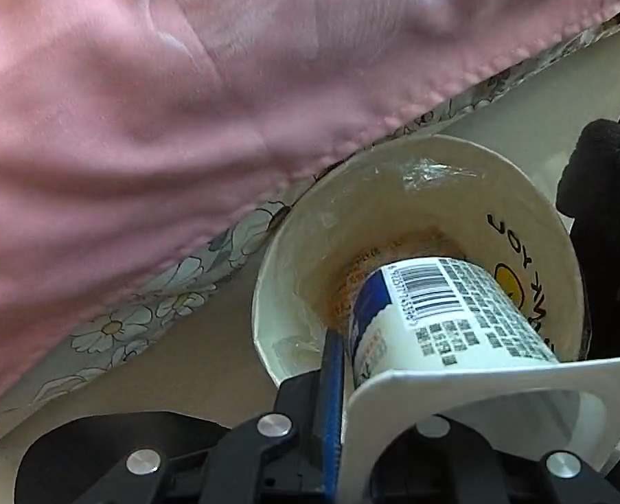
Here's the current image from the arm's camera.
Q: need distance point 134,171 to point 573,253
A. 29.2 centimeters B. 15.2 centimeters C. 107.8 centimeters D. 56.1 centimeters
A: A.
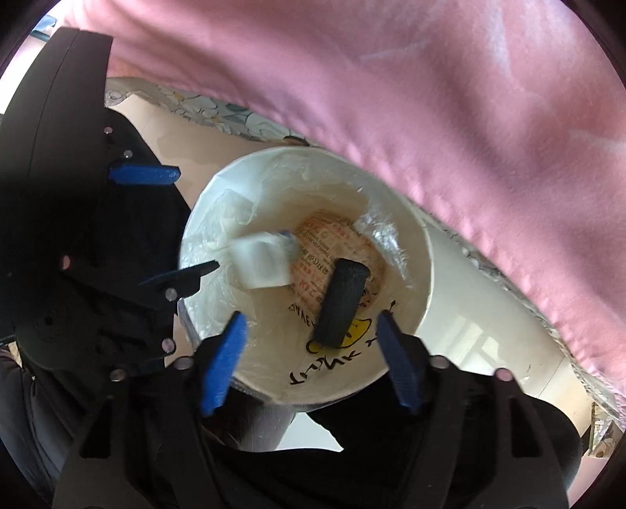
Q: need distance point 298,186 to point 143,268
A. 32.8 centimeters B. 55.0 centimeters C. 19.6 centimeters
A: C.
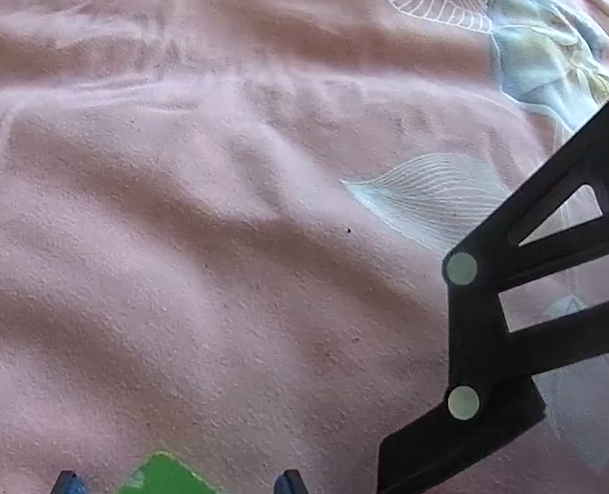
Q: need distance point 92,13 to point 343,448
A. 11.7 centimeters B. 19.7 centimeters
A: B.
